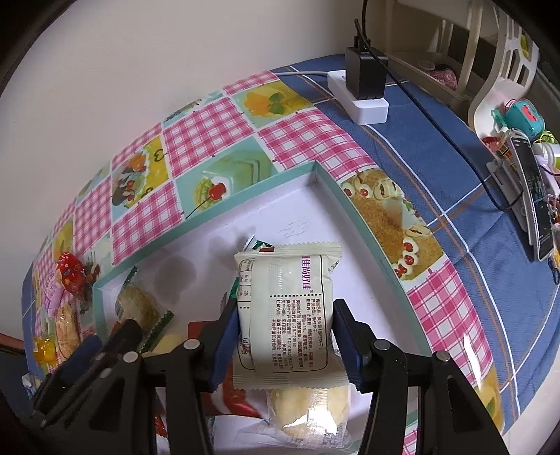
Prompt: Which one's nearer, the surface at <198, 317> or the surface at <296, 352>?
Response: The surface at <296, 352>.

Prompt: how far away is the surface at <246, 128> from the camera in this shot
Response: 25.6 cm.

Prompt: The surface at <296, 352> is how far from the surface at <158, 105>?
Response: 42.3 cm.

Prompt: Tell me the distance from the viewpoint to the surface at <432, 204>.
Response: 18.1 cm.

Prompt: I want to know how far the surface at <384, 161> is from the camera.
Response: 20.7 cm.

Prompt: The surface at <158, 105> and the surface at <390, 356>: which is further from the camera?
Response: The surface at <158, 105>.

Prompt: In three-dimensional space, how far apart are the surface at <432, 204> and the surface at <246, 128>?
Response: 24.5 cm.

